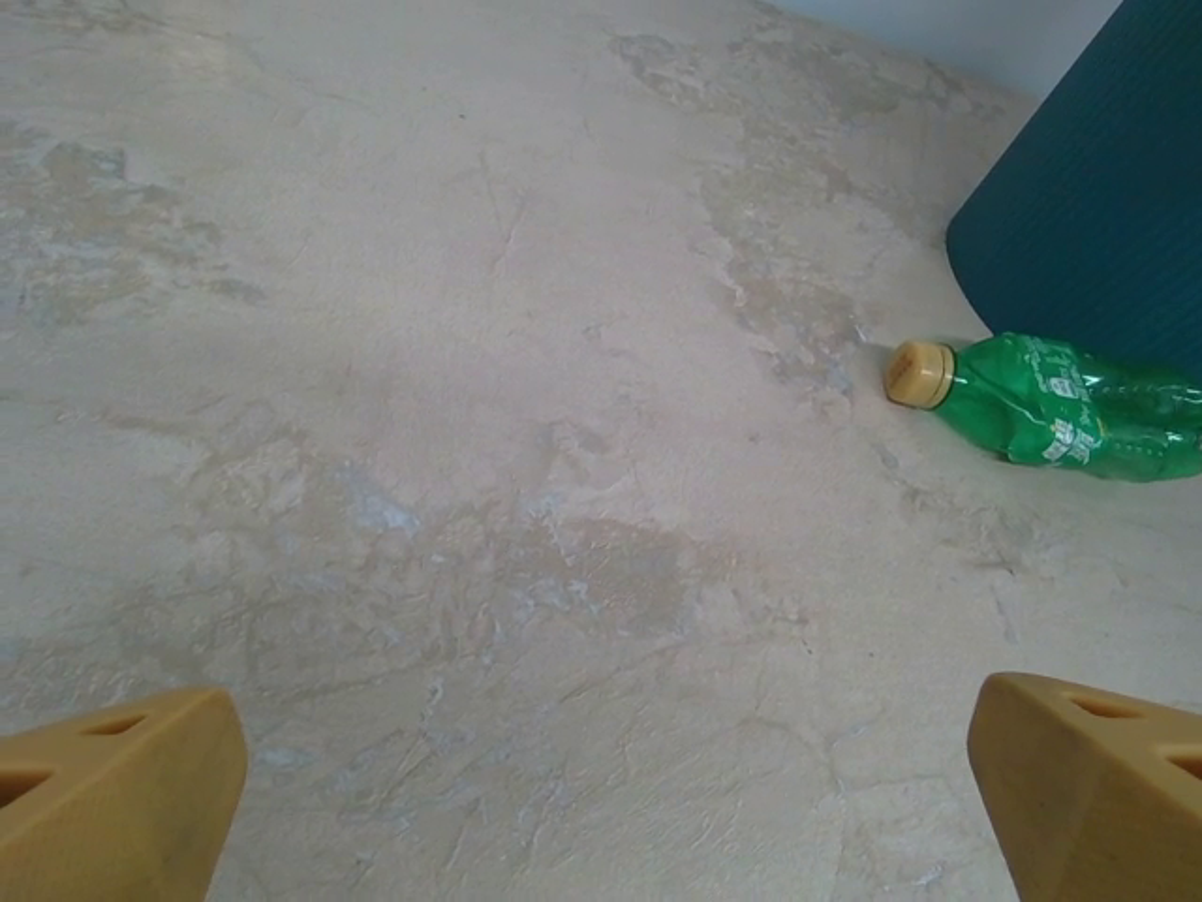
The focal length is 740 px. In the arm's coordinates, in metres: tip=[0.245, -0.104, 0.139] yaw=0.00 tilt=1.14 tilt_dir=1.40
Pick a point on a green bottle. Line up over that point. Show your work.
Green bottle: pixel (1028, 399)
Going straight down, the gripper lands at: (429, 854)
Gap right in the image ≈ 0.243 m
Gap up in the image ≈ 0.194 m
Image right, in the arm's axes = (cos(yaw), sin(yaw)) = (cos(0.00), sin(0.00)) = (1.000, 0.000)
Image up, in the arm's axes = (-sin(yaw), cos(yaw)) = (0.000, 1.000)
Move = gap right × image right + gap up × image up = 0.243 × (1.000, 0.000) + 0.194 × (0.000, 1.000) = (0.243, 0.194) m
Goal = tip + move = (0.245, -0.104) + (0.243, 0.194) = (0.488, 0.090) m
Length of the move = √(0.243² + 0.194²) = 0.311 m
Already lined up (within 0.02 m)? 0.311 ≥ 0.02, so no
